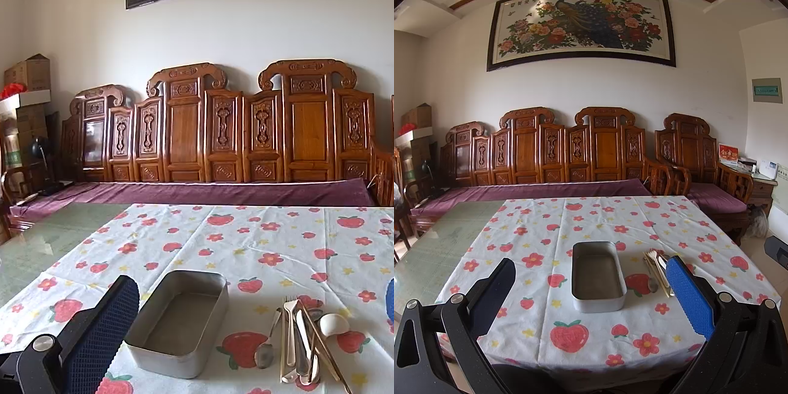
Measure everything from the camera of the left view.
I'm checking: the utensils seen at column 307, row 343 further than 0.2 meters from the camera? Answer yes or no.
Yes.

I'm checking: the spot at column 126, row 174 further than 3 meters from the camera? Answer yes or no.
No.

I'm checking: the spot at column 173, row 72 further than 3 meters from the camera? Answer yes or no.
No.

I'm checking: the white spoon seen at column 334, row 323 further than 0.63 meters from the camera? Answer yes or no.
No.

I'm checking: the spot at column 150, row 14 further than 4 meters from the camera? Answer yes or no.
No.

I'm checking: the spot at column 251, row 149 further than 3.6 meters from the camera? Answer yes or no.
No.

